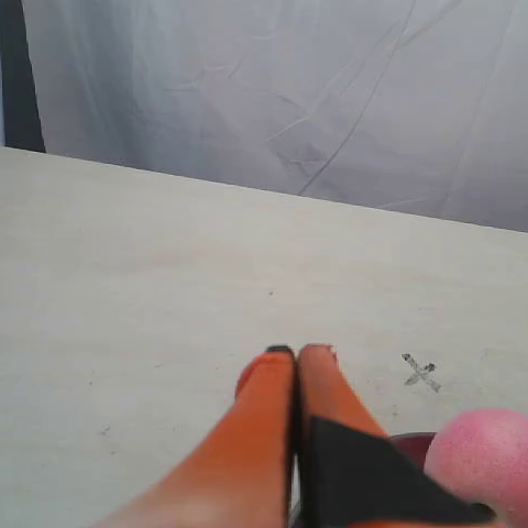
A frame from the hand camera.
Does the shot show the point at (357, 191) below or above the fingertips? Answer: Above.
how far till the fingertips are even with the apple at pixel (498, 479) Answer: 11.8 centimeters.
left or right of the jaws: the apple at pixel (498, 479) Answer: Right.
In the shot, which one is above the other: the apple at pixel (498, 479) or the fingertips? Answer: The fingertips.
